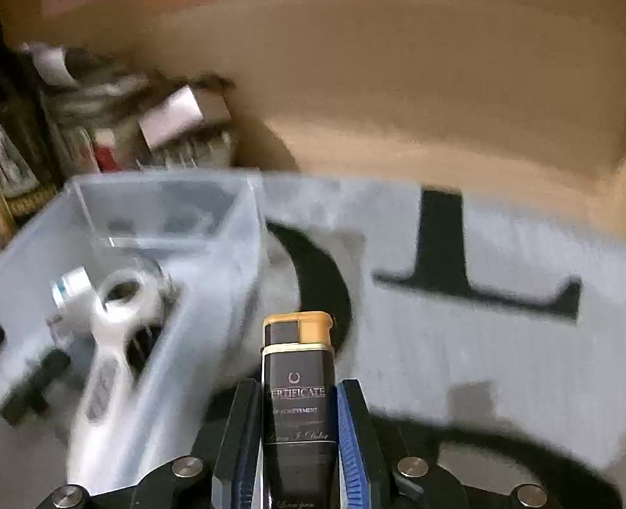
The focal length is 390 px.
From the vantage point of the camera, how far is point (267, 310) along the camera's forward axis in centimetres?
26.7

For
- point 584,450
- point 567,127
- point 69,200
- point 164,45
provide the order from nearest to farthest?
point 584,450 → point 69,200 → point 567,127 → point 164,45

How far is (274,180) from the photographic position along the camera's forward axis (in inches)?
15.68

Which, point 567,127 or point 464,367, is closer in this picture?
point 464,367

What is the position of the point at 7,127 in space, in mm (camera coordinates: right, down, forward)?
(-280, -128, 272)

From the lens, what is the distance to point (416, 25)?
0.324m

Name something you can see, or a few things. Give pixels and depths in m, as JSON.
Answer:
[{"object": "mat", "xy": [528, 359], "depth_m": 0.223}, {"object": "bin", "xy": [177, 193], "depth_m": 0.276}]

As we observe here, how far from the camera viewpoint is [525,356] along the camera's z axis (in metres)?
0.226

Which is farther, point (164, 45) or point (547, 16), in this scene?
point (164, 45)

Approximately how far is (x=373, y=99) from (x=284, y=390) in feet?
1.123

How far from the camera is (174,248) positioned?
0.307 metres

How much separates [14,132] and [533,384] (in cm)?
46.6

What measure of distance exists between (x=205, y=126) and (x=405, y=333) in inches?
11.60

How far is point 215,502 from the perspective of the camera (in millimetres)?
67

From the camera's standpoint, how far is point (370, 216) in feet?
1.145

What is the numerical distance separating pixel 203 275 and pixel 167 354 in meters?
0.050

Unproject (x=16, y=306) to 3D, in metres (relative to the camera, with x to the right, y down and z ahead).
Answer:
(-0.207, 0.031, 0.218)

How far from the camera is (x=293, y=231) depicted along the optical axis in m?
0.335
